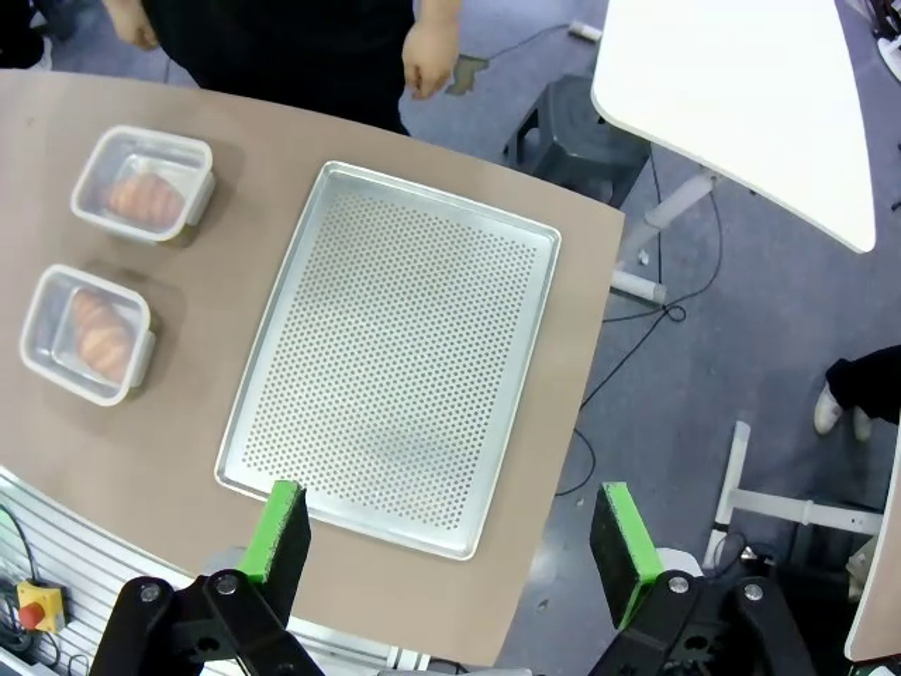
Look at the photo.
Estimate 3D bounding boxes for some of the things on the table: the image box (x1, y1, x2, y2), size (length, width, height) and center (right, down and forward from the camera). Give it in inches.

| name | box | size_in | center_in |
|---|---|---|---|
| clear plastic container | [20, 265, 156, 407] | [8.3, 5.5, 2.4] | [-17.2, -0.2, 20.1] |

